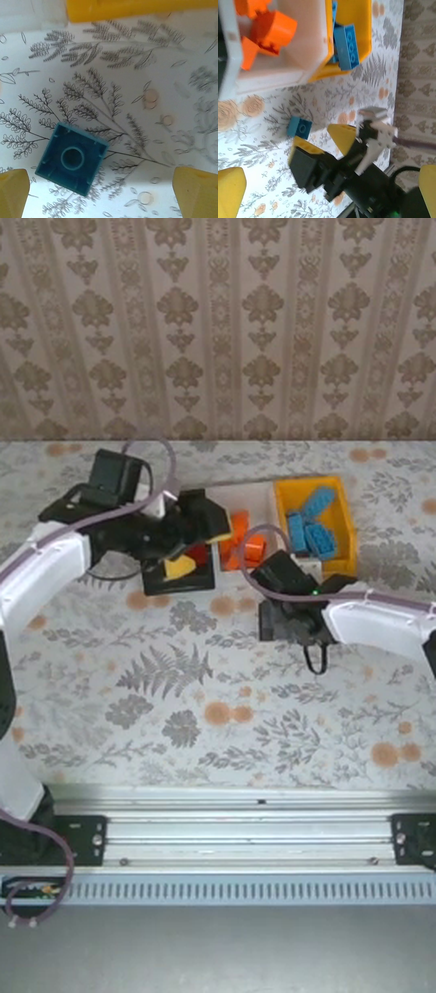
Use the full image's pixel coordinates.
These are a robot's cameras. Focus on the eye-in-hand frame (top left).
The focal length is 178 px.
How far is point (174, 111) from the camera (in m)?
0.121
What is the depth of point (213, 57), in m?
0.123
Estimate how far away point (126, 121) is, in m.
0.121
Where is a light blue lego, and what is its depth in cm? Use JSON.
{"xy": [72, 158], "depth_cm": 10.8}
